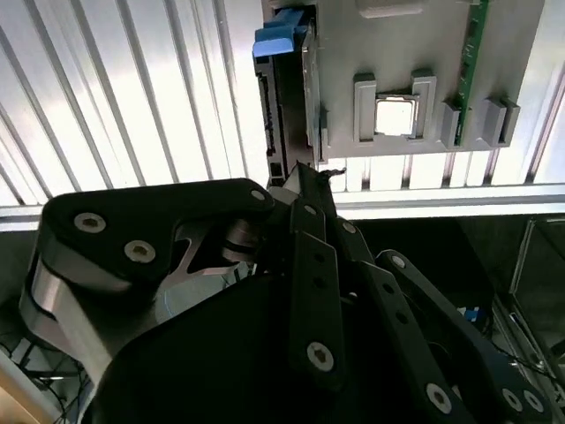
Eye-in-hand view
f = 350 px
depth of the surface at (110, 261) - 2.7 inches
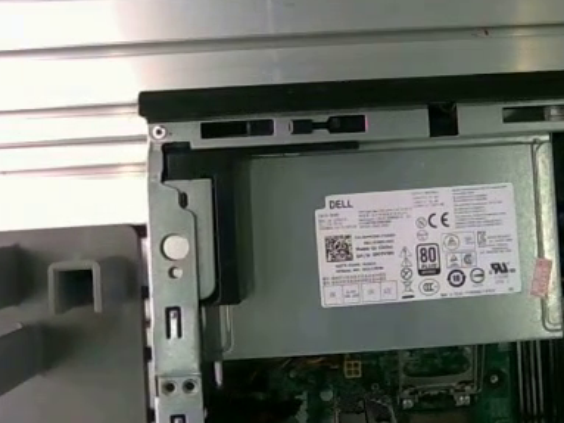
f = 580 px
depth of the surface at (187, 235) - 8.2 inches
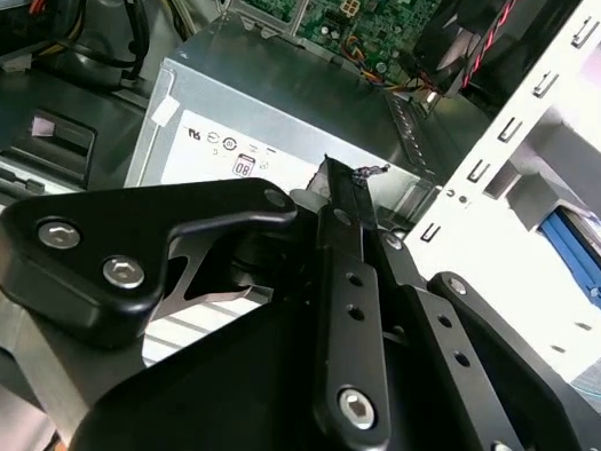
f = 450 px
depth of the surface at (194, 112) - 8.1 inches
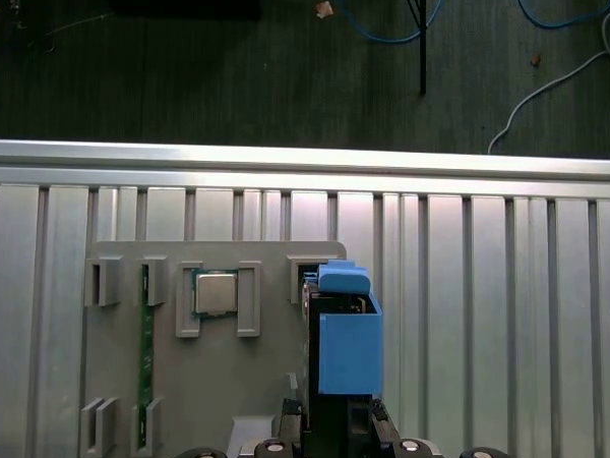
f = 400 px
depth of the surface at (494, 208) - 13.8 inches
